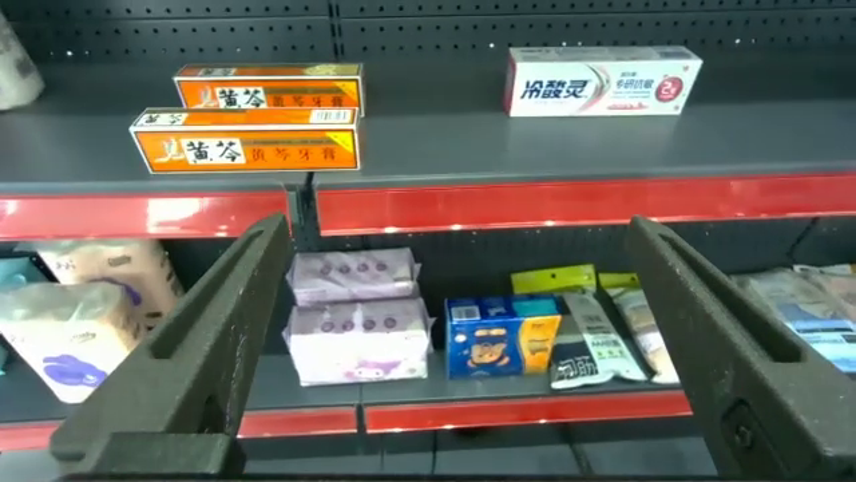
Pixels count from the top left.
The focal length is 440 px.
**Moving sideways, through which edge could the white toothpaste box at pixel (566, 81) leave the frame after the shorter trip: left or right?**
right

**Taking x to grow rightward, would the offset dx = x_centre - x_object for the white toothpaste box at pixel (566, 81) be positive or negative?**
negative

